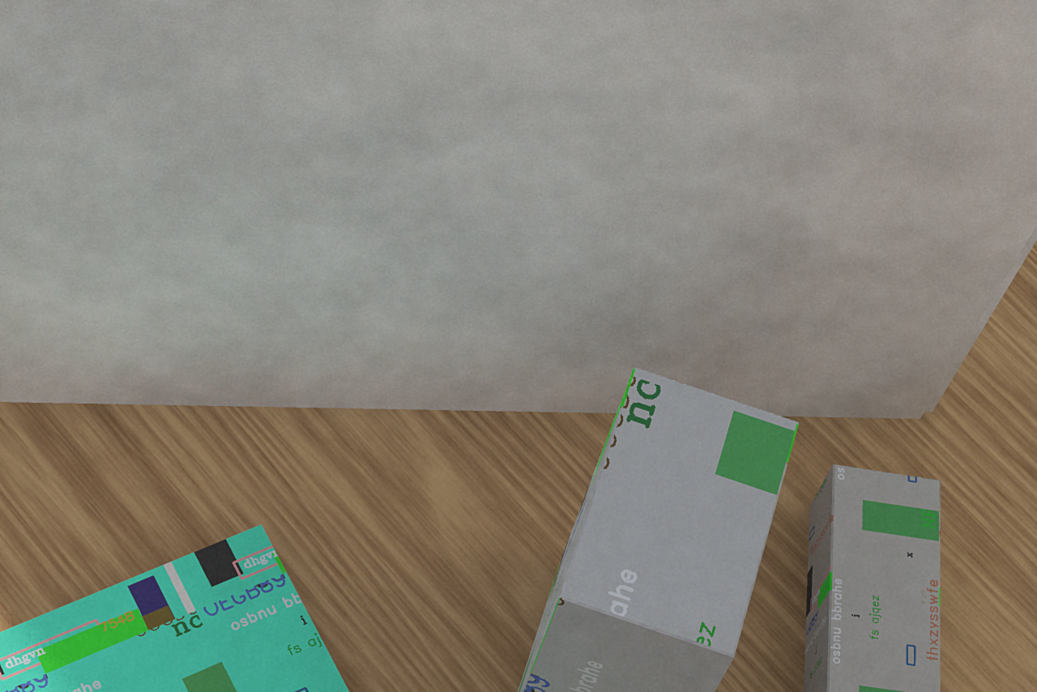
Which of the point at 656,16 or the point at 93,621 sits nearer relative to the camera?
the point at 656,16

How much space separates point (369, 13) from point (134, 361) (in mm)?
253

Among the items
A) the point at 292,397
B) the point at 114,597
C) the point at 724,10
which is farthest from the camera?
the point at 292,397

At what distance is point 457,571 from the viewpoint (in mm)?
1043

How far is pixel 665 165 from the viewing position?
0.923m

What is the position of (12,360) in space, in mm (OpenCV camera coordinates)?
(-208, 6, 1022)

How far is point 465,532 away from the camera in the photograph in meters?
1.052

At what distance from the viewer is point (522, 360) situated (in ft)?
3.432

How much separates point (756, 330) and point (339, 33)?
10.63 inches

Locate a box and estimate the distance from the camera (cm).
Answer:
(663,545), 86.6 cm

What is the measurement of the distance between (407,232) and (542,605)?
18.3cm

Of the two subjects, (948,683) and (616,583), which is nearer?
(616,583)

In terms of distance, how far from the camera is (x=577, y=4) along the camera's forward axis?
2.739 feet

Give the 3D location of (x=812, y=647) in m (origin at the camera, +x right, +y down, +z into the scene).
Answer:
(0.123, 0.125, 1.033)

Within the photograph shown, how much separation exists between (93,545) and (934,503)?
0.351 m

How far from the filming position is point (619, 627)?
857 mm

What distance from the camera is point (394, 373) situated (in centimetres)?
105.0

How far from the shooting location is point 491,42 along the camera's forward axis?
851 millimetres
